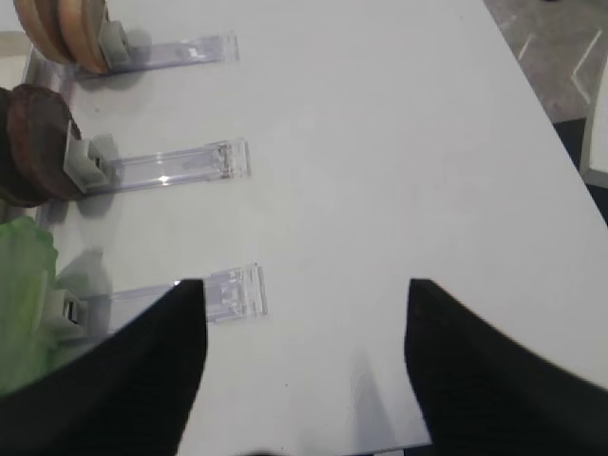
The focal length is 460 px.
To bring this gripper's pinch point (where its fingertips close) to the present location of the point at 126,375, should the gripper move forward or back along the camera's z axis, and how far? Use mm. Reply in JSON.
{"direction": "back", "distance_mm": 49}

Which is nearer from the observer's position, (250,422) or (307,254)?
(250,422)

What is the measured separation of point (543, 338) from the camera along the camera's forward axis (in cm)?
31.9

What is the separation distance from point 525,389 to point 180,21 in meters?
0.529

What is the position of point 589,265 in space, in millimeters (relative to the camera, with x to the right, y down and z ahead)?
(209, 39, 346)

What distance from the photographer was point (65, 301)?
12.19 inches

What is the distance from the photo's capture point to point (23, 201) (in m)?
0.344

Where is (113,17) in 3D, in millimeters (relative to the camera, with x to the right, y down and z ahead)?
(-213, -216, 517)

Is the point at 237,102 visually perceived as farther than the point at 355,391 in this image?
Yes

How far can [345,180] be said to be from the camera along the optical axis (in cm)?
39.2

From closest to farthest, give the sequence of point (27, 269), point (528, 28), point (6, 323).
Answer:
point (6, 323) → point (27, 269) → point (528, 28)

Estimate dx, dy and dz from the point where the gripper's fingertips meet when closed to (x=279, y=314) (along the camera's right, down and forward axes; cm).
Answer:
(-1.9, 4.8, 21.1)

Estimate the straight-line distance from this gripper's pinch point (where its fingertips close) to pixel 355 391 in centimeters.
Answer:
20.7

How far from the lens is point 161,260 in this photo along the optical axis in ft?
1.180

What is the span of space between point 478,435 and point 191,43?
0.490 metres

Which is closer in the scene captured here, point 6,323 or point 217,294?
point 6,323

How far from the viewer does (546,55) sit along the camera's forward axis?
1610 millimetres

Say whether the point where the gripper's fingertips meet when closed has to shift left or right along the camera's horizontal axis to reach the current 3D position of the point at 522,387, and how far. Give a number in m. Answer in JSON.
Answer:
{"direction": "right", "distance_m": 0.033}

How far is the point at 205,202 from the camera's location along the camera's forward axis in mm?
386

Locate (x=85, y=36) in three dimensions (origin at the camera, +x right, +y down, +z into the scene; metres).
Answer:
(-0.192, -0.153, 0.406)

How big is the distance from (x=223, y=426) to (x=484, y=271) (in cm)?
21.2

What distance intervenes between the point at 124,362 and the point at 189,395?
34 millimetres

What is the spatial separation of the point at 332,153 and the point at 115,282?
206 mm

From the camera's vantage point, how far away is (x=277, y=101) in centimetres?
44.4

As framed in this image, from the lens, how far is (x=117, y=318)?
0.336 meters

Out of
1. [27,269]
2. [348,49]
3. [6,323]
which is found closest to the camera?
[6,323]

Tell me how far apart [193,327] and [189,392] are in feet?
0.049
